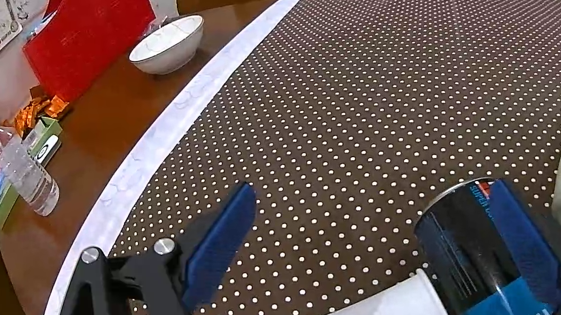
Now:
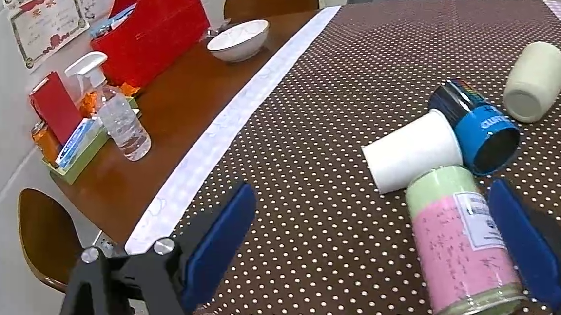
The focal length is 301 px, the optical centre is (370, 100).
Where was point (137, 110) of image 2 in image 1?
[56, 140]
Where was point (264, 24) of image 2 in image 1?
[198, 21]
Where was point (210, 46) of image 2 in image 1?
[133, 55]
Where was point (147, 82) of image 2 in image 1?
[78, 94]
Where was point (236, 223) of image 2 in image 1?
on the gripper
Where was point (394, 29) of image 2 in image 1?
[368, 32]
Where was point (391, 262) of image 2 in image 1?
out of view
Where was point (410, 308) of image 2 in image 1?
out of view
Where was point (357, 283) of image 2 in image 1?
out of view
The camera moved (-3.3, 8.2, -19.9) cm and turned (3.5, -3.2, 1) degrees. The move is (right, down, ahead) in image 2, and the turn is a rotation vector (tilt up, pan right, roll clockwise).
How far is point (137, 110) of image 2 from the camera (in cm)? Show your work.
Same point in image 1: (56, 140)
Lens distortion: too large to triangulate
Estimated depth ≈ 56.6 cm
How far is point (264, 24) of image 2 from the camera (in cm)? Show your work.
Same point in image 1: (198, 21)
Lens distortion: too large to triangulate
Estimated depth ≈ 73.2 cm
